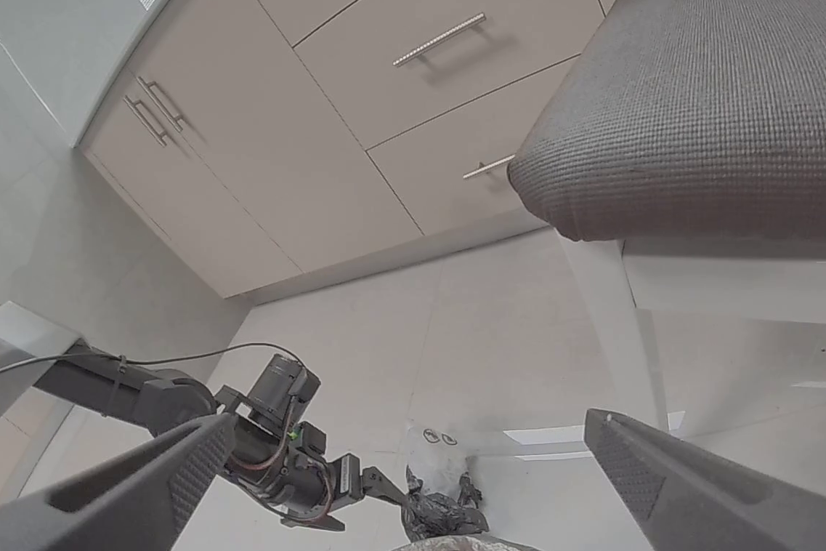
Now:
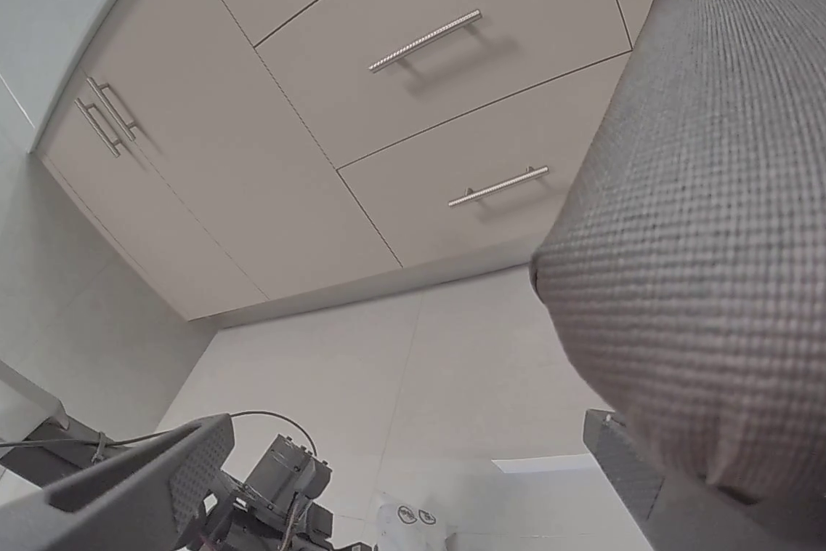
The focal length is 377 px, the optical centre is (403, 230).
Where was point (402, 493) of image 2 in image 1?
[428, 420]
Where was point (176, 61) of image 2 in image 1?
[220, 60]
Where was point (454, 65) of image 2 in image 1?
[464, 59]
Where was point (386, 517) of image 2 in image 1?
[414, 438]
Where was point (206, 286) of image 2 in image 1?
[244, 263]
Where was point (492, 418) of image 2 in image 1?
[505, 360]
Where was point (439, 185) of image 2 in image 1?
[454, 162]
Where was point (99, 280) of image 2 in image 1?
[143, 262]
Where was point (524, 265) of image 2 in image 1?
[532, 233]
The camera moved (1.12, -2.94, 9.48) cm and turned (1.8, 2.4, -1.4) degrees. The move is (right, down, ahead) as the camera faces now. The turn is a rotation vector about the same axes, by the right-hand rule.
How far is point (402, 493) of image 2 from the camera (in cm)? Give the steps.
Same point in image 1: (428, 420)
Lens distortion: too large to triangulate
Estimated depth ≈ 45.8 cm
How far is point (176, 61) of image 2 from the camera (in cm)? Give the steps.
Same point in image 1: (220, 60)
Lens distortion: too large to triangulate
Estimated depth ≈ 52.3 cm
